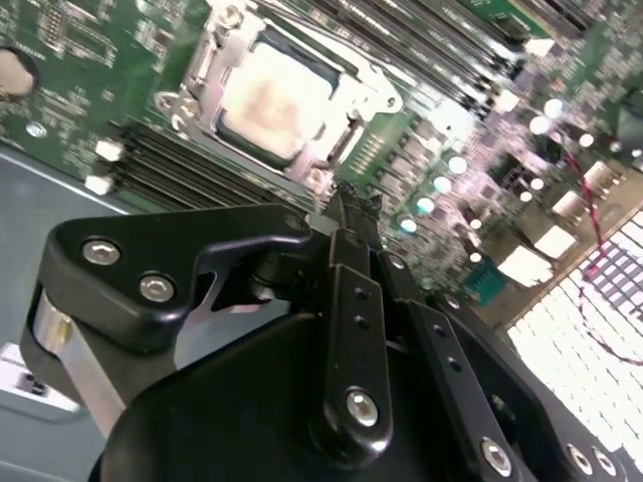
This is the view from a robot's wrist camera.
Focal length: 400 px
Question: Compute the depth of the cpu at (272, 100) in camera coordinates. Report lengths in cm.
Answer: About 18 cm from the camera.

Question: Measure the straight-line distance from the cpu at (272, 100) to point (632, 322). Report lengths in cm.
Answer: It comes to 18 cm.

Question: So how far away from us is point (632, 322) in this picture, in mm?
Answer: About 160 mm from the camera.

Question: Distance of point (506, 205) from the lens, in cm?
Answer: It's about 22 cm away.

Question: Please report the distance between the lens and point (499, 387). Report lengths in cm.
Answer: Roughly 10 cm.

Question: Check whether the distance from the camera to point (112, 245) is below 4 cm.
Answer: No.

